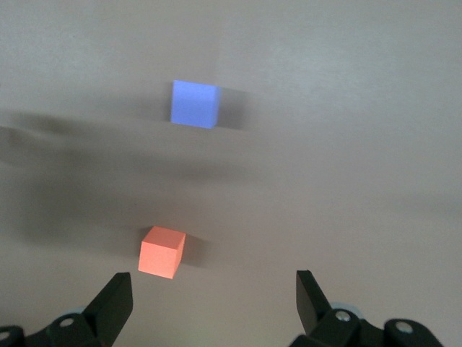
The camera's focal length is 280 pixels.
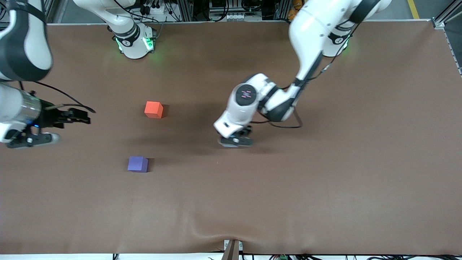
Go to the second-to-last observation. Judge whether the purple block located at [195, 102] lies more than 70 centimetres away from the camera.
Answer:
No
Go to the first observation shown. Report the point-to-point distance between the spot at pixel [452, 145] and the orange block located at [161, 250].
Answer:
49.9 centimetres
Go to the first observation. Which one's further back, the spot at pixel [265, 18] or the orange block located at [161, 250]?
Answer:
The orange block located at [161, 250]
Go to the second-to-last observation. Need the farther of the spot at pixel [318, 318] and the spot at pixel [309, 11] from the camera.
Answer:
The spot at pixel [309, 11]
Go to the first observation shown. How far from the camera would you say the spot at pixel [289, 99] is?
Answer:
43.7 centimetres
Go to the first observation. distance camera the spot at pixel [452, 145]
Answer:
43.4 centimetres
